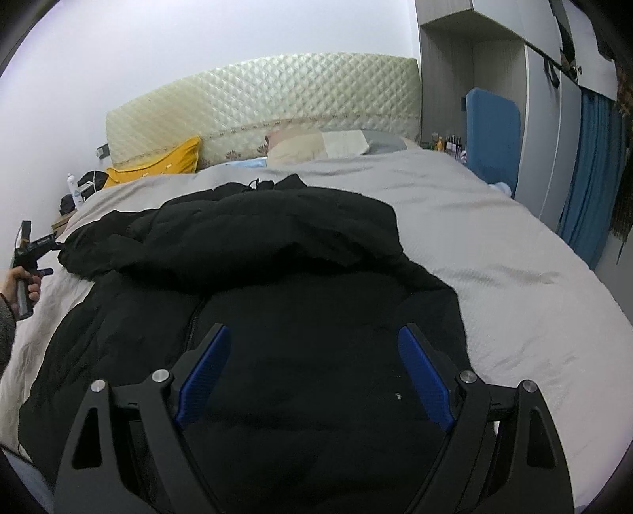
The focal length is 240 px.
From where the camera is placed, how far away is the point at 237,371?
201mm

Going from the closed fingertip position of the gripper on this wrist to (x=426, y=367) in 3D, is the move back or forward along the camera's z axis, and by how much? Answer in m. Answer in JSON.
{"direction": "back", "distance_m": 0.048}

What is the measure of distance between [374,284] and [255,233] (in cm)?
14.8

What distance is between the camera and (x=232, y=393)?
0.184 m

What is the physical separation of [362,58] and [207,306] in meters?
1.246

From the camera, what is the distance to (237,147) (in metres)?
1.083

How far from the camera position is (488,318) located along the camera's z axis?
24.8cm

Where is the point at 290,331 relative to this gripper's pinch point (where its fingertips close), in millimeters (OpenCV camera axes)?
(-22, 33, 104)

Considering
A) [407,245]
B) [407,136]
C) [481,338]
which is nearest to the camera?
[481,338]

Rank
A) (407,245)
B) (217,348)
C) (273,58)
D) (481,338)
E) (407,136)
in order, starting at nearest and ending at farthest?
(217,348) < (481,338) < (407,245) < (273,58) < (407,136)

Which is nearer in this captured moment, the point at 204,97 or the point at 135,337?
the point at 135,337

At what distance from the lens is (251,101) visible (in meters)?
0.964

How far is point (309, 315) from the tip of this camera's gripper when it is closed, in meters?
0.120

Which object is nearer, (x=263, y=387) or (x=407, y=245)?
(x=263, y=387)

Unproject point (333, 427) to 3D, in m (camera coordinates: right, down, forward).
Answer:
(0.017, 0.130, 0.159)

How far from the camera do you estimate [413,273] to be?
266mm

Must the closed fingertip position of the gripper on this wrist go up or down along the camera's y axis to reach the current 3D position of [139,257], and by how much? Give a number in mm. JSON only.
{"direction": "up", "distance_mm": 42}

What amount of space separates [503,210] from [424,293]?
0.451 meters

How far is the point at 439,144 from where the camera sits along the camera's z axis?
1.042 metres

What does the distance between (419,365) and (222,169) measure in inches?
32.75

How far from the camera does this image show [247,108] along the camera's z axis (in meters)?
0.981

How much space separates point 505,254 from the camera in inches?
13.54

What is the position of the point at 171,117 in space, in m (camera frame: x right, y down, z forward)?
(-0.719, -0.744, 0.939)

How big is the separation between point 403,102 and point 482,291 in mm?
1127

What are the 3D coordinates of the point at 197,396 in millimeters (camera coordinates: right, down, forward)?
(-42, 49, 72)

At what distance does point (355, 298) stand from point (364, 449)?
16.0 cm

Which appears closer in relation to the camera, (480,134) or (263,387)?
(263,387)
